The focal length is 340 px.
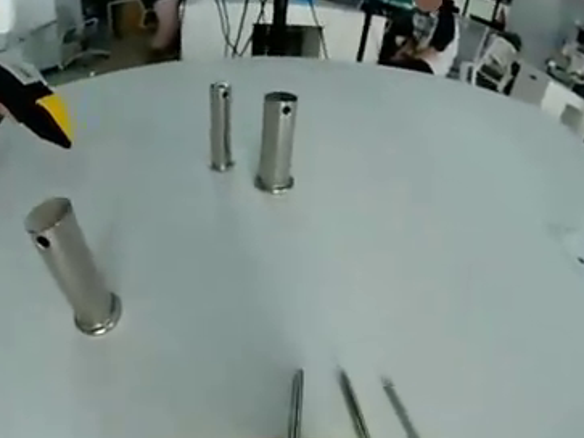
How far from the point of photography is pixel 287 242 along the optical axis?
0.660 feet

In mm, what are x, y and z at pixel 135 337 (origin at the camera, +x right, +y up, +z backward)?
(-74, -53, -142)

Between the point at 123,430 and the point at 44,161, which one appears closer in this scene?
the point at 123,430

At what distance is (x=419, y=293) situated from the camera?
18.2cm

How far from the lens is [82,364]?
0.126 metres

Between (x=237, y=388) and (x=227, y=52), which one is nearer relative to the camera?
(x=237, y=388)

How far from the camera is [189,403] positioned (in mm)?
121

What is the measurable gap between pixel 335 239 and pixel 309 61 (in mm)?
450

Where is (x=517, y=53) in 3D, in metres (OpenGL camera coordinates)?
(2.085, 1.687, -2.439)

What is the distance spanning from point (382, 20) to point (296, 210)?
2019mm

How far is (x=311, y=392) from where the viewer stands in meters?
0.132

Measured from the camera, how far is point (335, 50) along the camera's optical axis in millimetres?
1842

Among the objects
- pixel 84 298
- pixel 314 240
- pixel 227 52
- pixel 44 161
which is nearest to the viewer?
pixel 84 298

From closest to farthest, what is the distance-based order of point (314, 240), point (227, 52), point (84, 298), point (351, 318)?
point (84, 298) → point (351, 318) → point (314, 240) → point (227, 52)

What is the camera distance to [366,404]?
12.9 cm

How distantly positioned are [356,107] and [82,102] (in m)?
0.355

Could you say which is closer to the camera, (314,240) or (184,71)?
(314,240)

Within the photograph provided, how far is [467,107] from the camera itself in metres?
0.509

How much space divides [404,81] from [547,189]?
31.0 centimetres

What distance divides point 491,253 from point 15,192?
38.7 centimetres

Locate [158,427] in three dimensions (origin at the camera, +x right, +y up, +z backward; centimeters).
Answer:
(-5.4, -8.2, -11.1)

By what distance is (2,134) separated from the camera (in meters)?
0.328
